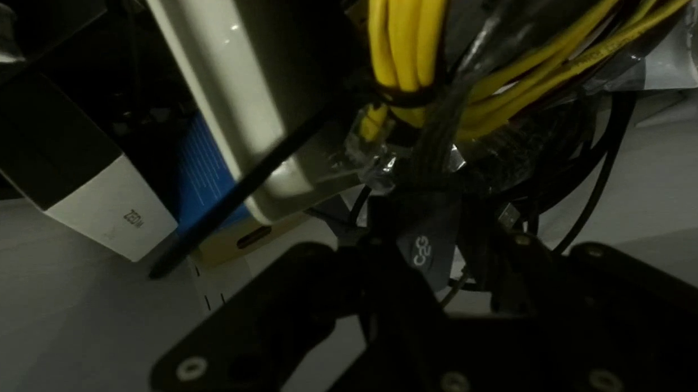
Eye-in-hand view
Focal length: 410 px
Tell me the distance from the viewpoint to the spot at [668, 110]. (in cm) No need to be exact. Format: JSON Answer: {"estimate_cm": 26}
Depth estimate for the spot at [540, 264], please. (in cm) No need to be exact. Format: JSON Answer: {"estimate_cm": 11}
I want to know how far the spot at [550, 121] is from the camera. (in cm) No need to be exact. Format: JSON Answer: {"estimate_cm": 25}
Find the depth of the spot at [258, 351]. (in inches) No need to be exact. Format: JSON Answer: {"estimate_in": 3}
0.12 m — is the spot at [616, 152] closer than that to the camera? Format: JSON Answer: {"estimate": false}
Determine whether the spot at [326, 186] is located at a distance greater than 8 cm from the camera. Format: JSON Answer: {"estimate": true}
